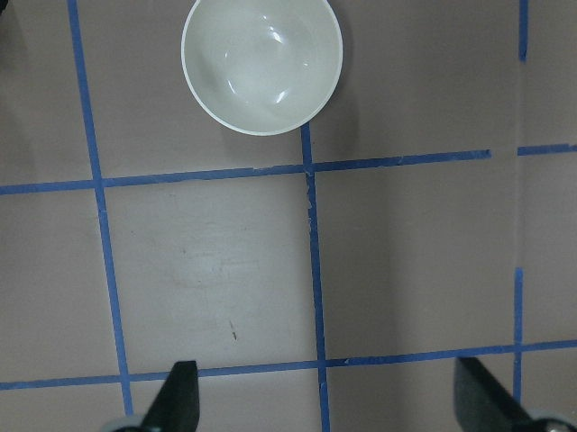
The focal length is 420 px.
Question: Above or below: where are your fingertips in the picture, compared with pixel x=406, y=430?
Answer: above

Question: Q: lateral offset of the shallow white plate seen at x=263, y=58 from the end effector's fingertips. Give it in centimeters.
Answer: left by 4.5 cm

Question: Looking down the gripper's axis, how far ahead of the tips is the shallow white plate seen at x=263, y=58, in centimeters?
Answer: about 32.1 cm

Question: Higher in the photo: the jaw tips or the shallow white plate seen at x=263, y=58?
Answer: the shallow white plate seen at x=263, y=58

